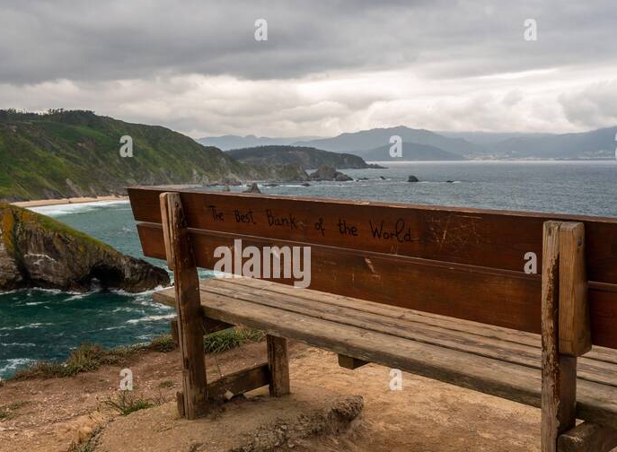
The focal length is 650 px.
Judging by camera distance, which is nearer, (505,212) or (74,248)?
(505,212)

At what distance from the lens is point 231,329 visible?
400 inches

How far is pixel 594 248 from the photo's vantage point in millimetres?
3042

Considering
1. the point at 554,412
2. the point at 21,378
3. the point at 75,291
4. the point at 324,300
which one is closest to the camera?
the point at 554,412

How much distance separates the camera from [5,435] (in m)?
6.04

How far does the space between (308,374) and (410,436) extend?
210 centimetres

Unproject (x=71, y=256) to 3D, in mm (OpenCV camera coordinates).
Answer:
(-10677, 1390, 28735)

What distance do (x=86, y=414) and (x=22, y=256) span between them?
24806 millimetres

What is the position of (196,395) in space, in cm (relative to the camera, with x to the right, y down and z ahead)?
(-93, 140, 524)

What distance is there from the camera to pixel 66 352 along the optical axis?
63.1ft

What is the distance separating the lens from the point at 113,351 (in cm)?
981

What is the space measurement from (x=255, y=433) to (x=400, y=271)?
83.3 inches

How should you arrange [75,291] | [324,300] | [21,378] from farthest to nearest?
1. [75,291]
2. [21,378]
3. [324,300]

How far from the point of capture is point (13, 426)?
6.50 metres

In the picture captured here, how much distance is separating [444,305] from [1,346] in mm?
20152

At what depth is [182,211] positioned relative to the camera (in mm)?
5167

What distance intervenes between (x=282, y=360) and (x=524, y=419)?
2565mm

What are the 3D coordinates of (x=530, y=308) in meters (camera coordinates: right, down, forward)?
(1.09, 0.41, 3.29)

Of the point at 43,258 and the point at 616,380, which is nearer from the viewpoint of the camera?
the point at 616,380

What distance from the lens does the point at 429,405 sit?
6.70 metres

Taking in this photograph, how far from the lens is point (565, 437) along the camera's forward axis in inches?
122

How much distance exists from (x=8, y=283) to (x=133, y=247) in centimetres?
1848

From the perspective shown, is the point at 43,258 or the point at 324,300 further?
the point at 43,258
